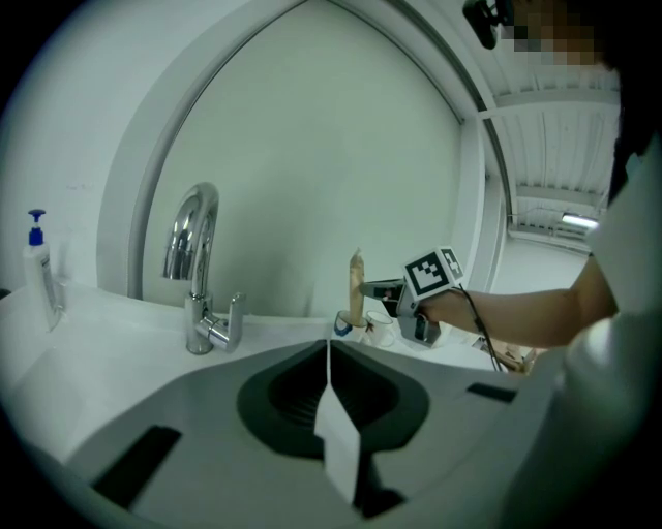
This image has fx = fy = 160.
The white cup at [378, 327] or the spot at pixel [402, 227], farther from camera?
spot at pixel [402, 227]
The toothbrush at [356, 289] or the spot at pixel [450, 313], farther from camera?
toothbrush at [356, 289]
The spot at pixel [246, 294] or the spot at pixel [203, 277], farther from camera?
spot at pixel [246, 294]
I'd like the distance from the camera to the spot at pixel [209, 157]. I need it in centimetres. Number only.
29.4
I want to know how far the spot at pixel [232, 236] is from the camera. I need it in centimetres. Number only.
37.1
